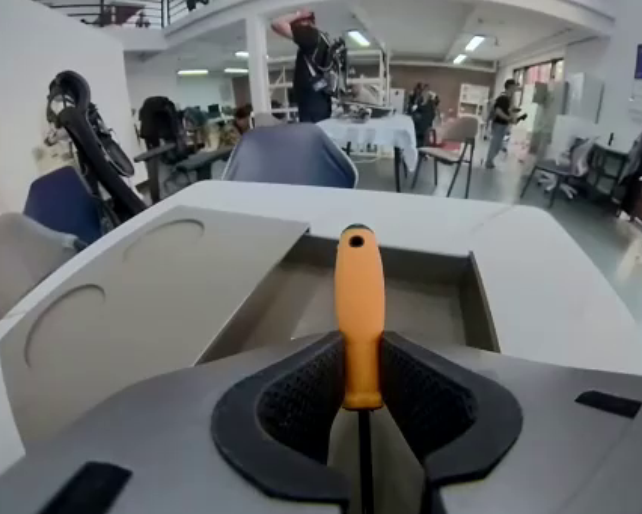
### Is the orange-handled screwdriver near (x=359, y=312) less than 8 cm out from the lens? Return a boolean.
false

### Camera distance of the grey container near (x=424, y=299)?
17.7 cm

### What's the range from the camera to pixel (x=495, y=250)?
21.8 cm

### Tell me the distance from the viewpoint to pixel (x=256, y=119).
241.2 cm

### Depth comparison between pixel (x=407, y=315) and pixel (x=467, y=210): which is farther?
pixel (x=467, y=210)

